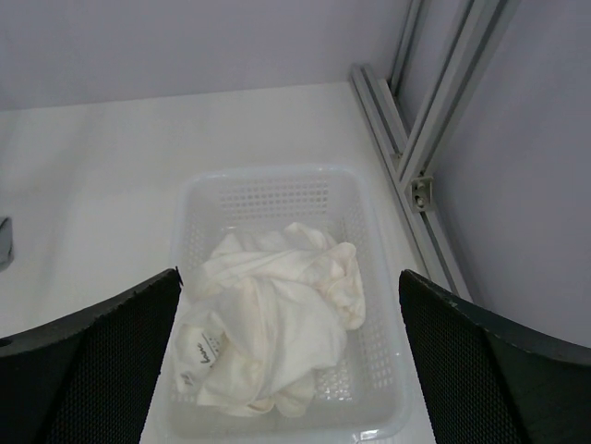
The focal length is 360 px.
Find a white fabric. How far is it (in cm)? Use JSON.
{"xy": [278, 296], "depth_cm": 43.3}
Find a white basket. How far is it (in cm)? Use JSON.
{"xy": [360, 404], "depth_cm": 44.4}
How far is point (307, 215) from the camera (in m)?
0.587
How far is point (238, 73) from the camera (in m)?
0.733
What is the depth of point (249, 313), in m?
0.427
